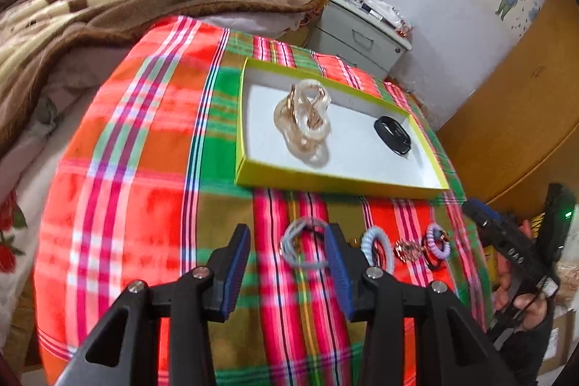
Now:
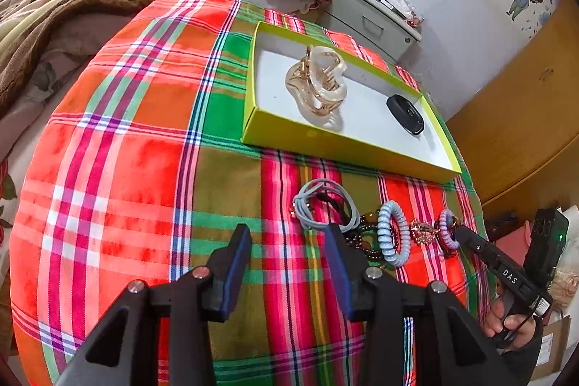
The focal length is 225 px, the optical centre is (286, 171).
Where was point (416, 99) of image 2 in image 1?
[404, 118]
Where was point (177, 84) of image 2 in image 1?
[174, 129]
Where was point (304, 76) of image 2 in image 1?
[290, 114]
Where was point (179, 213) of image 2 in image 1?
[185, 251]
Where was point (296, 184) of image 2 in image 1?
[285, 219]
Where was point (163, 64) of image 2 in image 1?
[159, 107]
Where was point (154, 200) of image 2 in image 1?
[163, 241]
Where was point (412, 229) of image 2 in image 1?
[397, 250]
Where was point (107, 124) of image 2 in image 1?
[114, 172]
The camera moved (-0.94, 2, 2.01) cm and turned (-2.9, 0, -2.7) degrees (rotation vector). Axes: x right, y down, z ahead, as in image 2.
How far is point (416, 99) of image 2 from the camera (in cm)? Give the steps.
In image 1: (404, 118)
Lens distortion: too large to triangulate
Depth ≈ 31.6 cm
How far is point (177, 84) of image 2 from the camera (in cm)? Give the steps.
In image 1: (174, 129)
Lens distortion: too large to triangulate
Depth ≈ 15.7 cm
